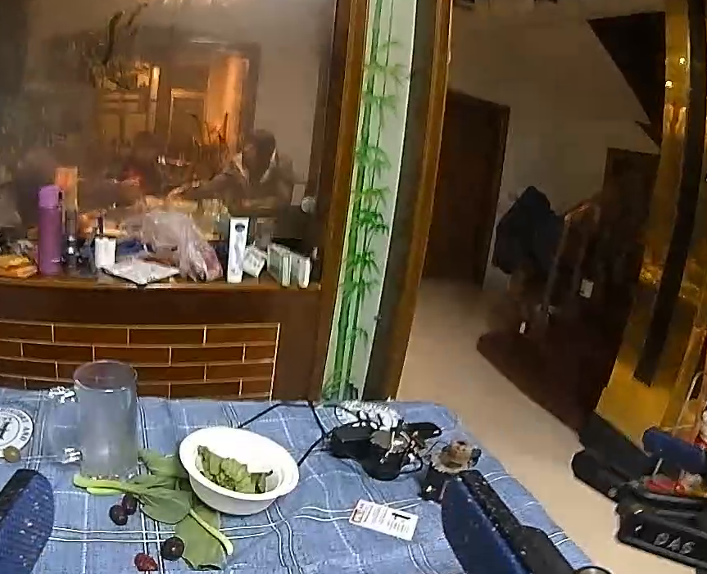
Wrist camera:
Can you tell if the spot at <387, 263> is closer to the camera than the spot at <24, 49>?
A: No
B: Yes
A
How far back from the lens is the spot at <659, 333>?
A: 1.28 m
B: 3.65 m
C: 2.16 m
C
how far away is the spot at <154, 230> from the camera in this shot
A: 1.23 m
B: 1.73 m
A
